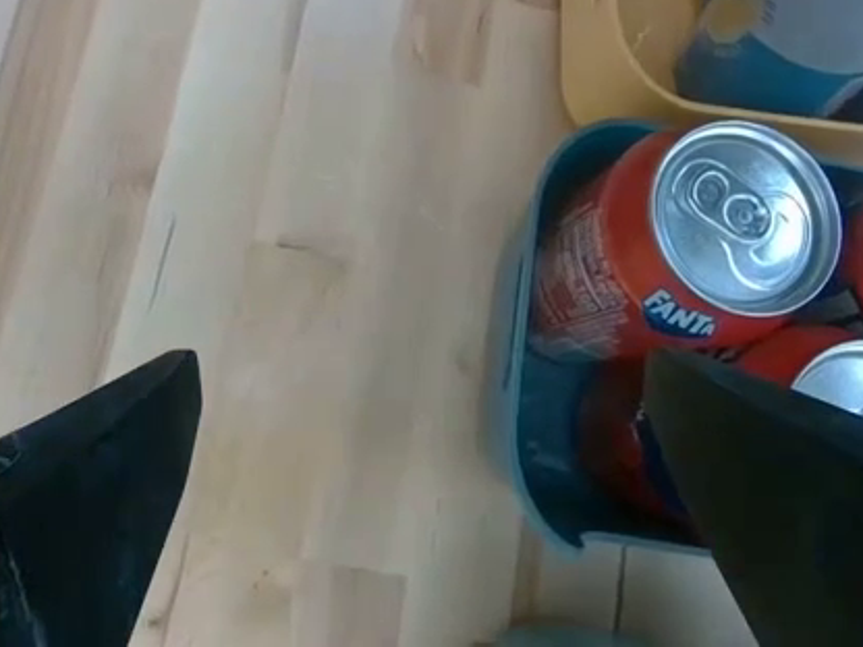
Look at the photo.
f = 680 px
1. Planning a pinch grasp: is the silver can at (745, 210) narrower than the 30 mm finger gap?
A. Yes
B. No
B.
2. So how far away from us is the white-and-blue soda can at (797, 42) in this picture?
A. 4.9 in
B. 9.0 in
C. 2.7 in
B.
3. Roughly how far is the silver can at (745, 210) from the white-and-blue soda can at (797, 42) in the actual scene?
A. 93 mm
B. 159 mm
A.
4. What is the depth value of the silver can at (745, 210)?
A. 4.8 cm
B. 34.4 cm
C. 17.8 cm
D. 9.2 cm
C.
